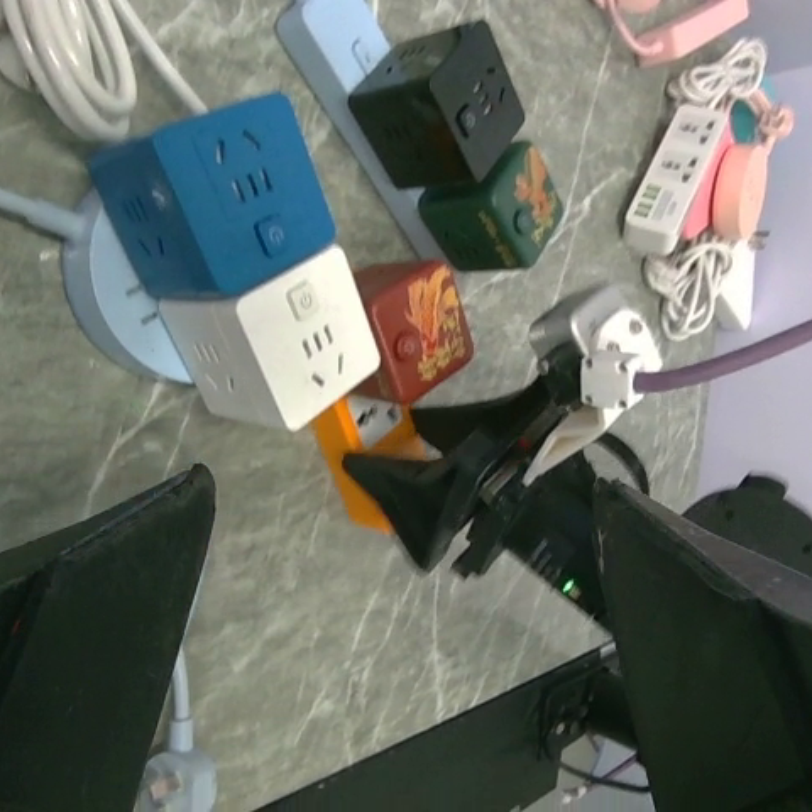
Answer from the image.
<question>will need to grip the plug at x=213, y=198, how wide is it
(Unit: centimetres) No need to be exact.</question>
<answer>Roughly 8 cm.</answer>
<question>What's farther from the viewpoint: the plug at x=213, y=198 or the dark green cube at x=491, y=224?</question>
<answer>The dark green cube.</answer>
